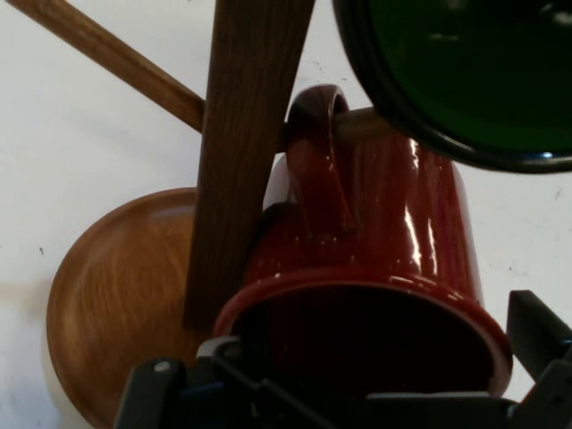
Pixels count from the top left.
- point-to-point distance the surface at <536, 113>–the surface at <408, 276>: 0.067 m
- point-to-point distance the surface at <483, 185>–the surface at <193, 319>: 0.234 m
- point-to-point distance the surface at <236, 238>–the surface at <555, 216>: 0.270 m
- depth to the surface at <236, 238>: 0.196 m
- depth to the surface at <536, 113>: 0.109 m
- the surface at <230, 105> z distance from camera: 0.151 m
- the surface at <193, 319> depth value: 0.247 m
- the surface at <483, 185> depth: 0.381 m
